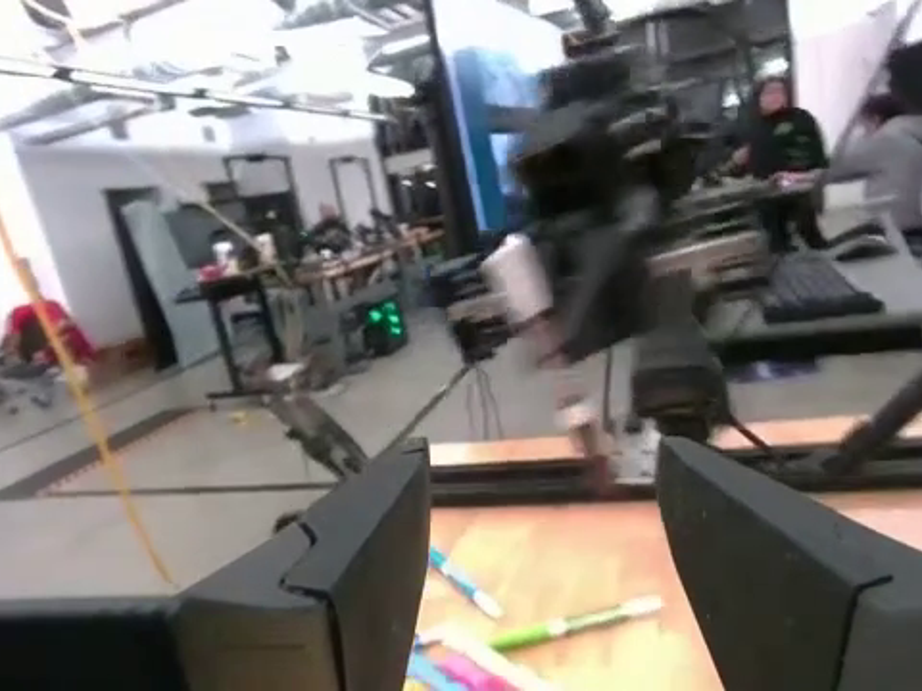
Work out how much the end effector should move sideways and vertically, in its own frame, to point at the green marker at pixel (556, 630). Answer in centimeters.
Right: 4.7 cm; down: 31.4 cm.
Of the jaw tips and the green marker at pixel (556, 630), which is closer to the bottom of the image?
The green marker at pixel (556, 630).
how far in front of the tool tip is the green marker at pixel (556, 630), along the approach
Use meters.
0.283 m.
